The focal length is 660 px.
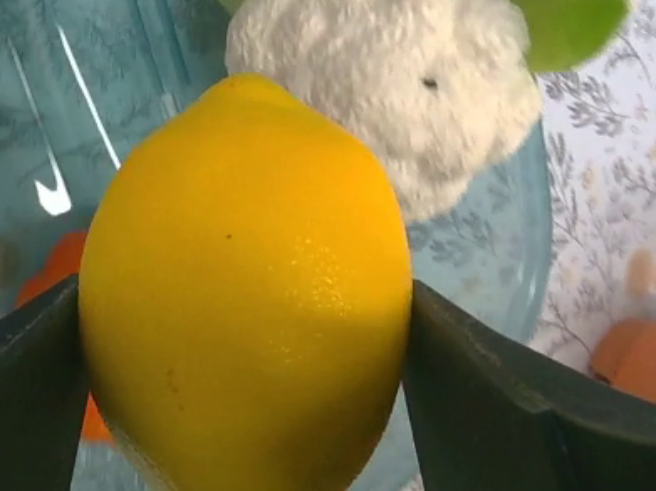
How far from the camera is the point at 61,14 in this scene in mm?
228

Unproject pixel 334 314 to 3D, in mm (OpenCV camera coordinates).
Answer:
(1, 12, 115)

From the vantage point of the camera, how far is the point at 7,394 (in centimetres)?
9.0

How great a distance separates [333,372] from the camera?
0.12 meters

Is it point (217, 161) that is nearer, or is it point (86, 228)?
point (217, 161)

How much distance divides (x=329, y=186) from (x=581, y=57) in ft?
0.46

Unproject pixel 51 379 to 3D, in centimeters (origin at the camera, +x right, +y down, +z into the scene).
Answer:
(-4.8, 2.3, 11.0)

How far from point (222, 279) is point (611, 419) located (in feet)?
0.20

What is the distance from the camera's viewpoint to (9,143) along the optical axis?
224 millimetres

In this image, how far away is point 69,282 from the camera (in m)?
0.13

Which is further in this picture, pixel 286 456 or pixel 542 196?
pixel 542 196

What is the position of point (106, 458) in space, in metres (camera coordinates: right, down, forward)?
(-0.091, 0.088, 0.267)

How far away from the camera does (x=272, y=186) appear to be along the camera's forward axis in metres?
0.12

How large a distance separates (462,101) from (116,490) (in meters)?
0.21

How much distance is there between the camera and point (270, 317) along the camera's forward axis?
0.11 m

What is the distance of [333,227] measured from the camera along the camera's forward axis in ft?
0.39

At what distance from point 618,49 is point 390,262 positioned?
41.1 centimetres

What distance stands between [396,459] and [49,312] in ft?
0.59

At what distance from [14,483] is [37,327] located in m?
0.02

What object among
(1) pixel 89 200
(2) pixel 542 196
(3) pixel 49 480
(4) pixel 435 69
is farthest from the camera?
(2) pixel 542 196

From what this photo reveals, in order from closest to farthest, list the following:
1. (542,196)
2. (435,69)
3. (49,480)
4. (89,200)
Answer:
1. (49,480)
2. (435,69)
3. (89,200)
4. (542,196)

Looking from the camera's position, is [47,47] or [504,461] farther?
[47,47]

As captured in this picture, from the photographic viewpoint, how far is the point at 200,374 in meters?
0.11
